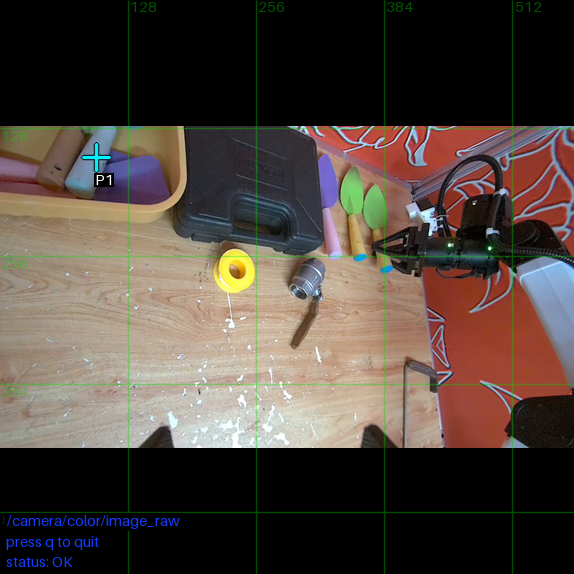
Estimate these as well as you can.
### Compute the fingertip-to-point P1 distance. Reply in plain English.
33.5 cm from the fingertips.

